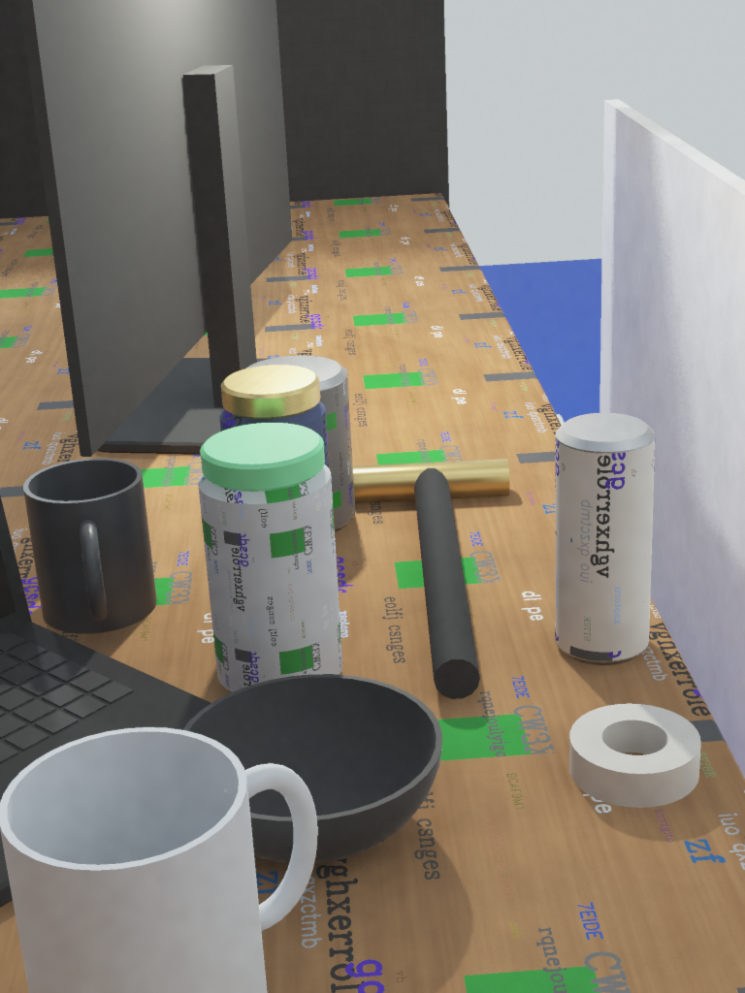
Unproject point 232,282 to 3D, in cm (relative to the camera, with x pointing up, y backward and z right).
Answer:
(17.2, -117.9, -11.3)

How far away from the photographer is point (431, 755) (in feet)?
2.243

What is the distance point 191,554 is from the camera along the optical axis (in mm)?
983

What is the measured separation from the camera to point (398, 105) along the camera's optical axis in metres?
2.002

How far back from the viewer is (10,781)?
72.0cm

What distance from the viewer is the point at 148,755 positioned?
0.577 metres

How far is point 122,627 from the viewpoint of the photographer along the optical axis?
2.915ft

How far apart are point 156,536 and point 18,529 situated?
0.103 m

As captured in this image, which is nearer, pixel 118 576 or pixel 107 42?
pixel 118 576

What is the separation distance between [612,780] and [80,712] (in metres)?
0.281

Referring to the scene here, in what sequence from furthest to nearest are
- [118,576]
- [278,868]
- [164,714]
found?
[118,576], [164,714], [278,868]

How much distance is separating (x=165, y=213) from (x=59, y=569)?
1.107 ft

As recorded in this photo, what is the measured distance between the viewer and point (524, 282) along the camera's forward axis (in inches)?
199.72

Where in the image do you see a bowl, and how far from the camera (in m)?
(333,754), 0.728 m

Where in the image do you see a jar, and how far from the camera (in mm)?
(270,554), 757 mm

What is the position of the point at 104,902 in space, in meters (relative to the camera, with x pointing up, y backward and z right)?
(-0.138, -0.498, -0.091)

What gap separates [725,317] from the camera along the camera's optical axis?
1.515m

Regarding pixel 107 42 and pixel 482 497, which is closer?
pixel 107 42

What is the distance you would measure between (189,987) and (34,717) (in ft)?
0.925
